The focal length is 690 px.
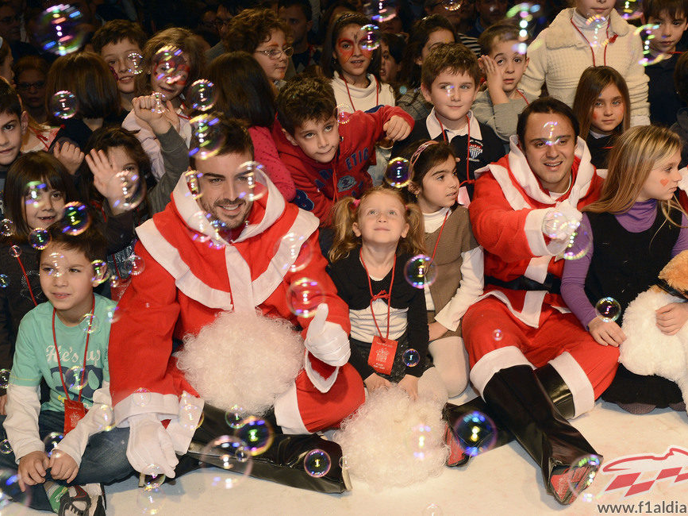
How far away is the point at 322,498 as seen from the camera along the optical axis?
2.49 m

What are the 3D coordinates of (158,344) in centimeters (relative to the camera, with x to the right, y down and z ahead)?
(-71, 33, 264)

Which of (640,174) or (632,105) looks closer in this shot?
(640,174)

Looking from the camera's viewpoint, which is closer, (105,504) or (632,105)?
(105,504)

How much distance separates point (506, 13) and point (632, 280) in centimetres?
301

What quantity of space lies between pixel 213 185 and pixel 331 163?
0.89m

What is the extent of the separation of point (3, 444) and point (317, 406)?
3.84 ft

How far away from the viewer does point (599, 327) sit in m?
2.85

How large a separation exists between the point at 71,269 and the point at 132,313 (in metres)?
0.30

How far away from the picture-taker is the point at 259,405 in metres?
2.62

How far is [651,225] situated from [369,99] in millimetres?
1773

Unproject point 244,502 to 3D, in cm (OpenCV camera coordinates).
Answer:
(-36, 87, 248)

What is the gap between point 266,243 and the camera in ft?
9.28

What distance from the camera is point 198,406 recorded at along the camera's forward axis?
8.56ft

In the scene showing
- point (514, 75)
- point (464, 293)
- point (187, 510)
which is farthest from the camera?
point (514, 75)

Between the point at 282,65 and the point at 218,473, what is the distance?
7.45 ft

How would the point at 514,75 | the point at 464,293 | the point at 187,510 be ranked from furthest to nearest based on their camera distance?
the point at 514,75, the point at 464,293, the point at 187,510

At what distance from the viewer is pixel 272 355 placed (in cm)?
261

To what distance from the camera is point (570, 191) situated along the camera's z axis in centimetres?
307

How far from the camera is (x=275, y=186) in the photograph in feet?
9.93

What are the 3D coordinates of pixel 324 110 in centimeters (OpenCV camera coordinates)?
(-9, -67, 316)

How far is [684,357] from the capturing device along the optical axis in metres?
2.78

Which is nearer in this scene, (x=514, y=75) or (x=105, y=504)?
(x=105, y=504)
